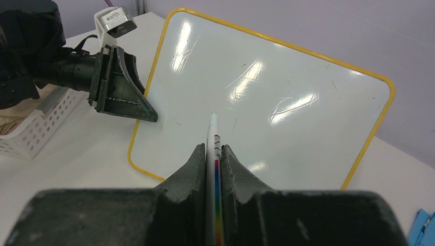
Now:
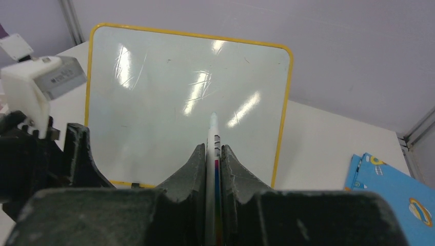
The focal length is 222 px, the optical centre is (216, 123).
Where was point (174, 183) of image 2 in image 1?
on the gripper
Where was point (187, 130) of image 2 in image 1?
[245, 146]
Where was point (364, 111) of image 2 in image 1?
out of view
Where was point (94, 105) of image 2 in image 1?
[153, 94]
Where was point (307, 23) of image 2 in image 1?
[405, 44]
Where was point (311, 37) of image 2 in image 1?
[404, 62]
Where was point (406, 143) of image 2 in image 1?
out of view
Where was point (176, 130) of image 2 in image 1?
[233, 143]
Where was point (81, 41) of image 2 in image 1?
[144, 11]
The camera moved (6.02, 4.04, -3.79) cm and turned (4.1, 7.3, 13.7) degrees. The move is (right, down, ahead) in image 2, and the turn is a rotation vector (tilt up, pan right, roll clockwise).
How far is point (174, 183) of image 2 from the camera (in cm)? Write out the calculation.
Same point in image 1: it moves with the camera, so can't triangulate
Depth ≈ 8.2 cm
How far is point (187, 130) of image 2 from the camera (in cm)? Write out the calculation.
Same point in image 1: (245, 146)
Lens distortion: small
Without the rotation = (245, 146) rotated by (-4.1, -7.3, -13.7) degrees = (223, 158)
Parallax in x = 223 - 187 = 36 px
Pixels from centre = 223 - 216 = 7 px
Depth = (focal length · move right - pixels from centre · move ahead) / parallax = (222 · 6.02 - 7 · (-3.79)) / 36 = (1336.44 - (-26.53)) / 36 = 1362.97 / 36 = 37.9 cm
